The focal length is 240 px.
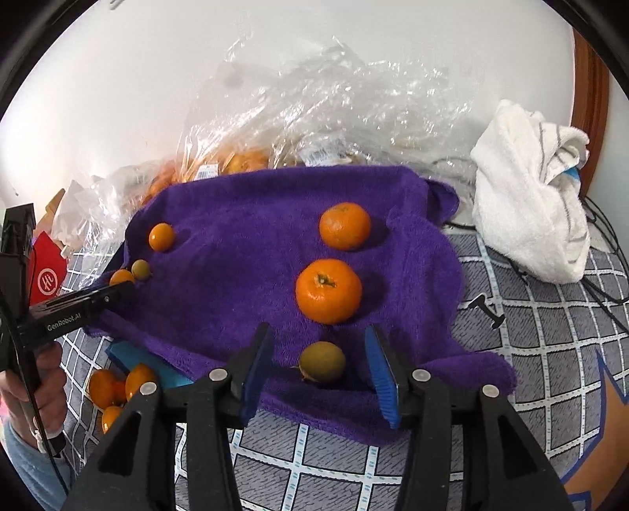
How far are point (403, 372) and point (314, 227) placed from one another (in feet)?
0.548

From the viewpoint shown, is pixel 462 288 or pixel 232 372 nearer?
pixel 232 372

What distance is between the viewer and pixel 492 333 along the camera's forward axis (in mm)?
127

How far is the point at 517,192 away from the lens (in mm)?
134

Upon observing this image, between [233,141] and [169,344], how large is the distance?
1.003 ft

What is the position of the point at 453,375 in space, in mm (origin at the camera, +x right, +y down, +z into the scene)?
(60, 49, 90)

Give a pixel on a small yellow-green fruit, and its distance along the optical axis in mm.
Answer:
[322, 361], 122 mm

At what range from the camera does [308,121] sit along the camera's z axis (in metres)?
0.275

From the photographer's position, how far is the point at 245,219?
252 millimetres

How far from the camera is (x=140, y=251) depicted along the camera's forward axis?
239mm

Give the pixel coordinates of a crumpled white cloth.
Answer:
(530, 204)

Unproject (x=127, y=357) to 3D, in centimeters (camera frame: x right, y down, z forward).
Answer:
(-18.6, 8.7, 16.9)

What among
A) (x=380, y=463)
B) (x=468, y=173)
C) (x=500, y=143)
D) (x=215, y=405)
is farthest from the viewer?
(x=468, y=173)

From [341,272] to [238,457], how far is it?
0.451ft

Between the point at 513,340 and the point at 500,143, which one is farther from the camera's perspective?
the point at 500,143

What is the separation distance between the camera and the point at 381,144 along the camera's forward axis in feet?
0.846

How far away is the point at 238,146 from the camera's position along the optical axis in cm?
31.8

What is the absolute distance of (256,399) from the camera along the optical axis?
0.075m

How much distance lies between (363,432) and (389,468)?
3.5cm
